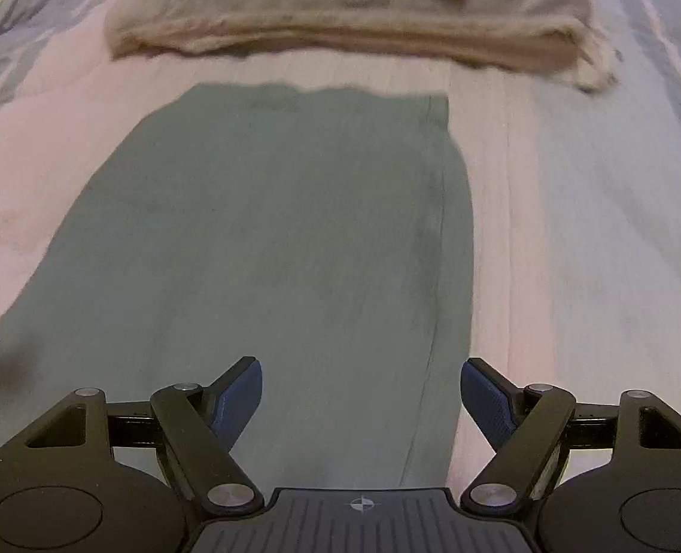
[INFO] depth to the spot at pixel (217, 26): 20.4 in.
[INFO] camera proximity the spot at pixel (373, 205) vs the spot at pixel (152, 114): The spot at pixel (373, 205).
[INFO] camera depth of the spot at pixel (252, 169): 17.0 in.
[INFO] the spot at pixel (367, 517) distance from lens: 2.1 in.
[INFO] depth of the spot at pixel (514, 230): 14.9 in.
